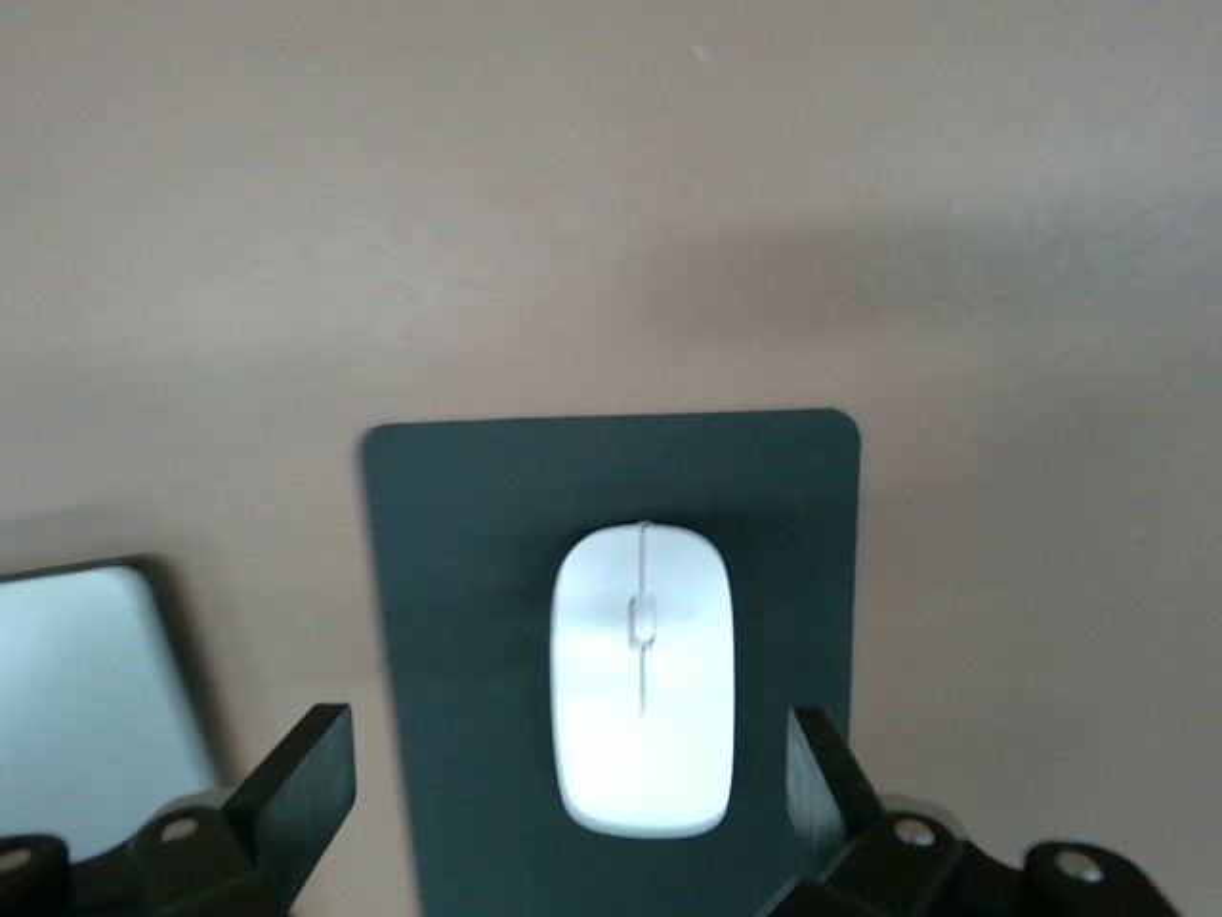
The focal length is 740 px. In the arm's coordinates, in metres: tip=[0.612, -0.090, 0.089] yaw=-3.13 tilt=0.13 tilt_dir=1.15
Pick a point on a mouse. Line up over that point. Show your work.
Mouse: pixel (642, 679)
Spot straight below the gripper: (595, 622)
Offset right in the image ≈ 0.014 m
Offset up in the image ≈ -0.019 m
Image right, in the arm's axes = (cos(yaw), sin(yaw)) = (cos(-3.13), sin(-3.13)) = (-1.000, -0.012)
Image up, in the arm's axes = (-sin(yaw), cos(yaw)) = (0.012, -1.000)
Move = offset right * image right + offset up * image up = 0.014 * (-1.000, -0.012) + (-0.019) * (0.012, -1.000) = (-0.014, 0.019) m
Target = tip + move = (0.612, -0.090) + (-0.014, 0.019) = (0.598, -0.071) m
Distance to move = sqrt((-0.014)^2 + 0.019^2) = 0.024 m
Already lined up (within 0.02 m)? 0.024 >= 0.02, so no
